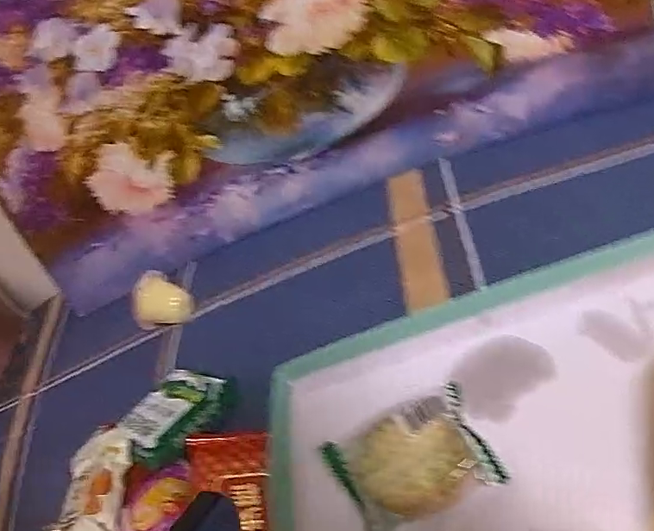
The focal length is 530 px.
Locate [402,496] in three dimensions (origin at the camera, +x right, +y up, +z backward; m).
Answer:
(0.030, -0.100, -0.213)

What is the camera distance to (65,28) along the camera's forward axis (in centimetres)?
36.1

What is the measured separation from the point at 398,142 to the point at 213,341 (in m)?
0.203

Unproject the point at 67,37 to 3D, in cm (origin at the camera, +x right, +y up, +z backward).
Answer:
(-21.8, 18.6, -36.5)

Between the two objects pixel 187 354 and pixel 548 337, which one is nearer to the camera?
pixel 548 337

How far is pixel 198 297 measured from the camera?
0.433 meters

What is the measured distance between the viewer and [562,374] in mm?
238

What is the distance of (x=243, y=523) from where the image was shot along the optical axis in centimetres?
25.2

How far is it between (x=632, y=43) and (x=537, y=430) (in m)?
0.301

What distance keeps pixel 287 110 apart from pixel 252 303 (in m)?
0.147

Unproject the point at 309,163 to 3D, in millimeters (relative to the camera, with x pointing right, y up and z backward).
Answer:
(-16, 81, -417)

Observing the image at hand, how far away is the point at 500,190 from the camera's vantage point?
351 millimetres

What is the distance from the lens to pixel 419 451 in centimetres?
22.4

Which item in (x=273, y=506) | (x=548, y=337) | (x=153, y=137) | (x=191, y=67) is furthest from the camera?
(x=153, y=137)

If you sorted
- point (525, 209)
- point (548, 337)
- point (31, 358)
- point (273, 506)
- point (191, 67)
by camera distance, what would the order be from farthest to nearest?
point (31, 358) → point (191, 67) → point (525, 209) → point (548, 337) → point (273, 506)

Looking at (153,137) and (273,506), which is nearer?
(273,506)

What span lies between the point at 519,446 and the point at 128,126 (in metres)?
0.373

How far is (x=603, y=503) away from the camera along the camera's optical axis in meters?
0.187

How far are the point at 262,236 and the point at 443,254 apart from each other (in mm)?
170

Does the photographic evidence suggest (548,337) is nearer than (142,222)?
Yes

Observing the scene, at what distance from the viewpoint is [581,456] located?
20.6cm

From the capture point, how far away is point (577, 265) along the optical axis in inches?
9.85

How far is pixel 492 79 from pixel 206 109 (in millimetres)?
216
